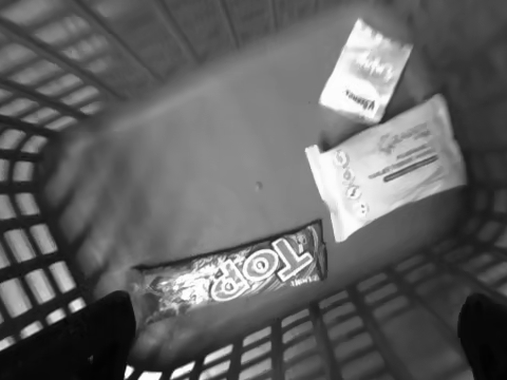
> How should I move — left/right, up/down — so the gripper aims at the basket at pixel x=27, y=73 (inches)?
Left by 6.5 in / up by 1.8 in.
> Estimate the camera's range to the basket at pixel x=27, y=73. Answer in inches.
Roughly 8.3 in.
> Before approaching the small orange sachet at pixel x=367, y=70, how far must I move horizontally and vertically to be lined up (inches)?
Right by 2.4 in / up by 1.5 in.
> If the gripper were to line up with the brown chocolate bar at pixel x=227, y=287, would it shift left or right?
Left.
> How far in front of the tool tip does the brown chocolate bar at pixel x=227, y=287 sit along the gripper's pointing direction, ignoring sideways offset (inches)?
Roughly 6.0 in.
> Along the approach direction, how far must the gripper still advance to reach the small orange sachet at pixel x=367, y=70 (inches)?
Roughly 8.9 in.
